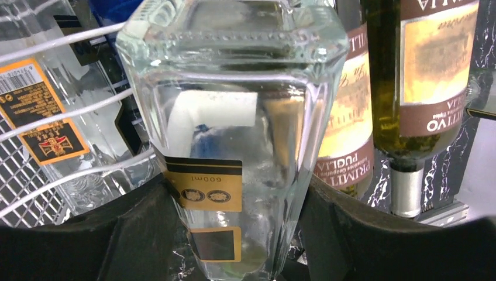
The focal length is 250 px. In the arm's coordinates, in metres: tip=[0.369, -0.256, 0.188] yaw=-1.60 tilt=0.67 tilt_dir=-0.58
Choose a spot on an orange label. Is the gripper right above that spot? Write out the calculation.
Orange label: pixel (54, 143)
Where the gripper would land: (239, 173)
Offset right in the image ≈ -0.112 m
Offset up in the image ≈ 0.005 m
Image right, in the arm's axes = (cos(yaw), sin(yaw)) = (cos(-1.60), sin(-1.60)) = (-0.029, -1.000)
Image up, in the arm's axes = (-sin(yaw), cos(yaw)) = (1.000, -0.029)
Move = offset right × image right + offset up × image up = -0.112 × (-0.029, -1.000) + 0.005 × (1.000, -0.029) = (0.008, 0.112) m
New position = tip + move = (0.369, -0.256) + (0.008, 0.112) = (0.377, -0.144) m
Distance to move = √(0.008² + 0.112²) = 0.112 m
Lined up (within 0.02 m)? 0.112 ≥ 0.02, so no
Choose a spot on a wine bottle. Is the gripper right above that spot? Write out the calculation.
Wine bottle: pixel (420, 30)
Where the gripper would land: (239, 173)
Offset right in the image ≈ 0.121 m
Offset up in the image ≈ 0.082 m
Image right, in the arm's axes = (cos(yaw), sin(yaw)) = (cos(-1.60), sin(-1.60)) = (-0.029, -1.000)
Image up, in the arm's axes = (-sin(yaw), cos(yaw)) = (1.000, -0.029)
Move = offset right × image right + offset up × image up = 0.121 × (-0.029, -1.000) + 0.082 × (1.000, -0.029) = (0.078, -0.123) m
New position = tip + move = (0.369, -0.256) + (0.078, -0.123) = (0.447, -0.379) m
Distance to move = √(0.078² + (-0.123)²) = 0.146 m
Lined up (within 0.02 m)? 0.146 ≥ 0.02, so no
